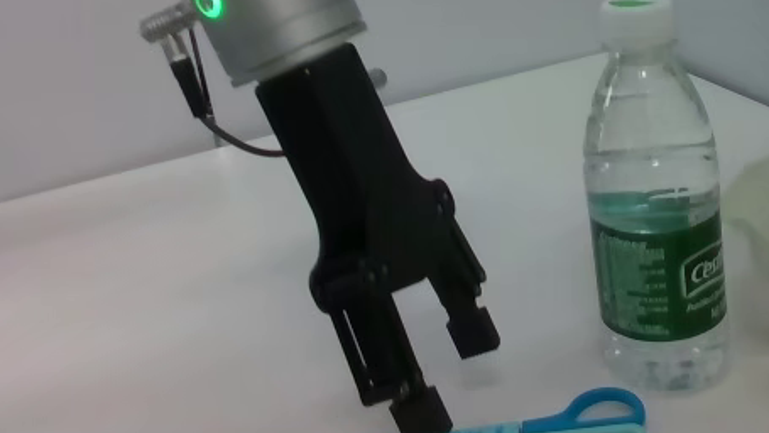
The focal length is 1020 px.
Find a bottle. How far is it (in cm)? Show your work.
Pixel: (649, 141)
Edge pixels: (589, 196), (719, 188)
Span in pixels = √((719 - 589)² + (196 - 188)²) = 130 px
Actual span ≈ 5.7 cm
Depth = focal length · actual span / span in pixels = 1020 · 5.7 / 130 = 44.7 cm
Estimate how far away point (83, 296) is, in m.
0.62
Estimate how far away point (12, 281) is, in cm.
65.7
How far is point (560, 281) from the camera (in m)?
0.58
